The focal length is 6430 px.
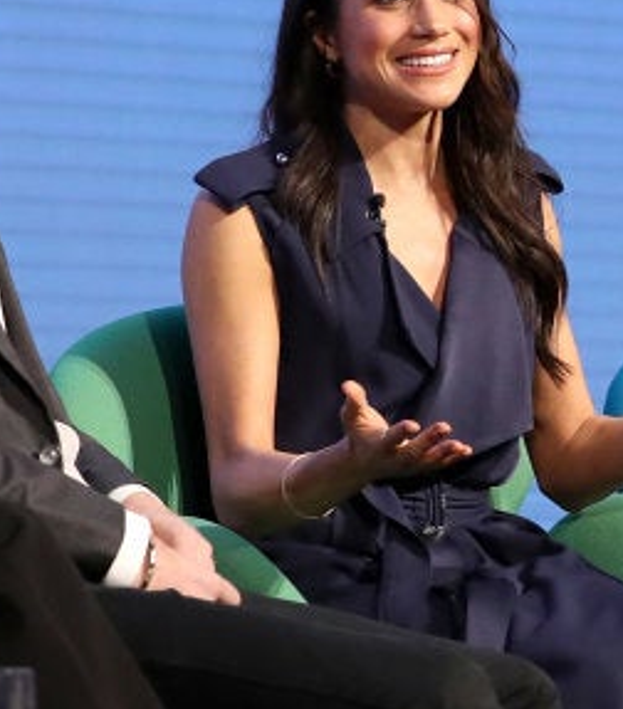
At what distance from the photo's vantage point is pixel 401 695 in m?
5.44

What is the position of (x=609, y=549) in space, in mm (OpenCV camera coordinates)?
(334, 219, 7203)

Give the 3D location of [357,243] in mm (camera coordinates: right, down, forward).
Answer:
(50, -122, 7082)

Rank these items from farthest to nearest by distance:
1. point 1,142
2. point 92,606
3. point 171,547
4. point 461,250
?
point 1,142
point 461,250
point 171,547
point 92,606

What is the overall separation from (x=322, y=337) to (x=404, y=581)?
46 cm

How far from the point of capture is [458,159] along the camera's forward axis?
7331 millimetres

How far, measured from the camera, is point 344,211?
7126 mm

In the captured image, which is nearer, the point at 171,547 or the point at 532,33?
the point at 171,547

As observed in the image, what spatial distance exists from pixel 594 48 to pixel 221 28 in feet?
3.72

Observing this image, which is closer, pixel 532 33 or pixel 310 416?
pixel 310 416

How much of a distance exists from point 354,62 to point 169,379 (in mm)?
413

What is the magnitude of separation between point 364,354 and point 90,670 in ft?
7.49

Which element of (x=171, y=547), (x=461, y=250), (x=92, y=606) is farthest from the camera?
(x=461, y=250)

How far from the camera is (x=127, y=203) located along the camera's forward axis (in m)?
9.33

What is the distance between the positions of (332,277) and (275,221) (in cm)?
9

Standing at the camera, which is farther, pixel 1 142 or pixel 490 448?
pixel 1 142

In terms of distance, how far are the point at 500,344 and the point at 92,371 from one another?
1.51ft

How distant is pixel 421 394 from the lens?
6.99m

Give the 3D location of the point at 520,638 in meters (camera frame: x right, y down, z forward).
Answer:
(0.21, 0.28, 6.42)

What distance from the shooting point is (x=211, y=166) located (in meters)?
7.14

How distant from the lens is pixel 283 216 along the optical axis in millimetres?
7049

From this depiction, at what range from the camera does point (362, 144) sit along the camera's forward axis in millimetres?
7259

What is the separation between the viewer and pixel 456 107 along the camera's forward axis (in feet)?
24.1
